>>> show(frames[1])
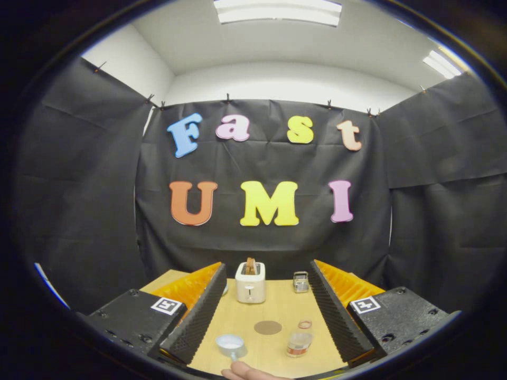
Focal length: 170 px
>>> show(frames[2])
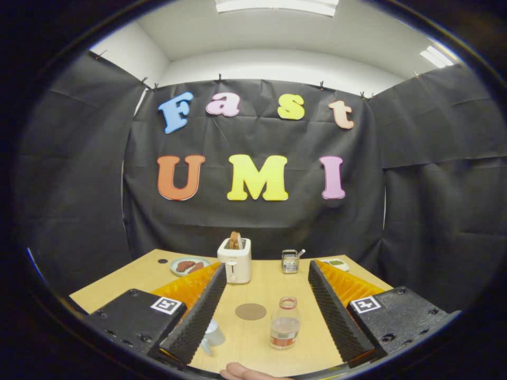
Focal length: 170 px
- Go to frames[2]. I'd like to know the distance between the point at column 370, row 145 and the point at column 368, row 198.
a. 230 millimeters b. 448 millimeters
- b
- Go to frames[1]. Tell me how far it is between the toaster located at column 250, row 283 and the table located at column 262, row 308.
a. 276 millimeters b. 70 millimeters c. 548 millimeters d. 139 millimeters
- d
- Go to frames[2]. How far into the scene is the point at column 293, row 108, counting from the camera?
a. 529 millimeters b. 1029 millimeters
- b
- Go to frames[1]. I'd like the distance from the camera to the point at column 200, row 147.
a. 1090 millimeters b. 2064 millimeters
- a
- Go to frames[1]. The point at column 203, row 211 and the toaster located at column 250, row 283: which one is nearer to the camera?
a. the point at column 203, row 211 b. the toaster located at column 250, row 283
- b
